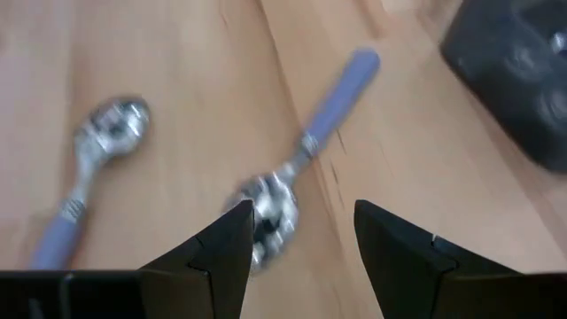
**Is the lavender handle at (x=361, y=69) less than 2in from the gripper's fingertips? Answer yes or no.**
no

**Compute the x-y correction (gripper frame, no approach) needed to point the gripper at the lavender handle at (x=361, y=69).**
right: 1.6in / up: 1.8in

